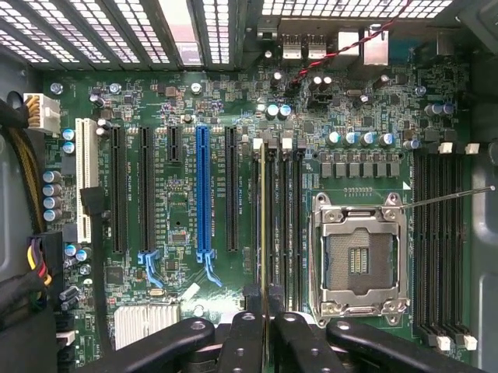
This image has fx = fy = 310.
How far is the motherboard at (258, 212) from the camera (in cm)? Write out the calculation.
Physical size ≈ 31.8 cm
Opposite edges: (45, 216), (469, 210)
Size in pixels = sqrt((469 - 45)^2 + (216 - 210)^2) = 424 px
Distance from the camera = focal length * physical size / size in pixels = 310 * 31.8 / 424 = 23.2 cm
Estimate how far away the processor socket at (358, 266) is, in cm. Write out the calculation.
Physical size ≈ 8.2 cm
Opposite edges: (357, 207), (359, 315)
Size in pixels = sqrt((359 - 357)^2 + (315 - 207)^2) = 108 px
Distance from the camera = focal length * physical size / size in pixels = 310 * 8.2 / 108 = 23.5 cm
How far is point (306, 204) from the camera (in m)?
0.230
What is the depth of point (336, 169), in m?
0.226
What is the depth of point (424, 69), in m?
0.235
